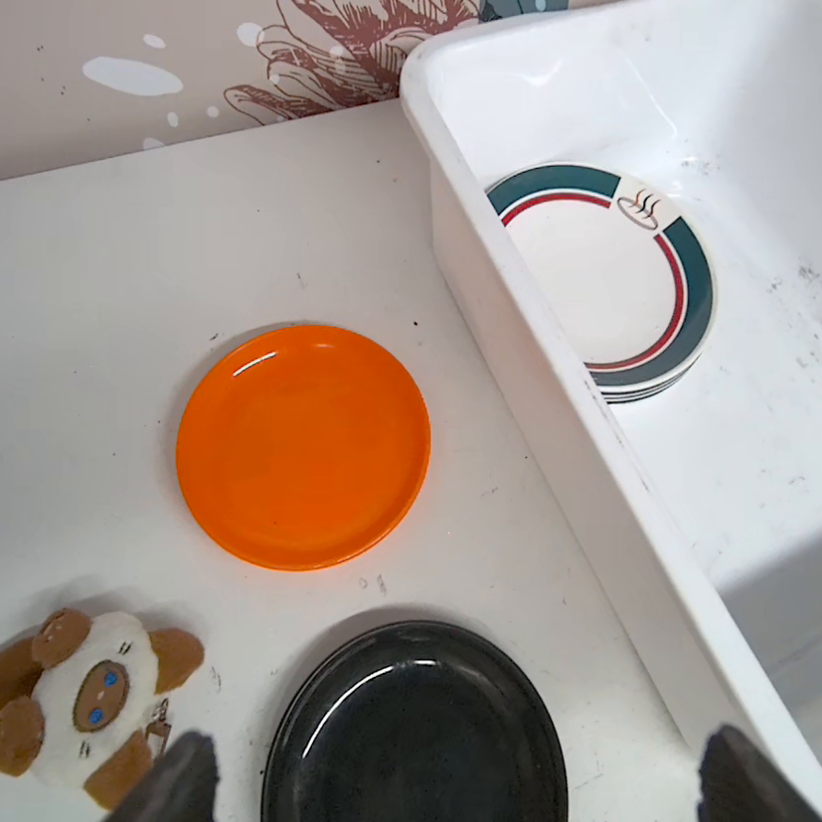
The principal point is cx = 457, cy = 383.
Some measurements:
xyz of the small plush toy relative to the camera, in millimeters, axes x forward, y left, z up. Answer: (321, 177, -149)
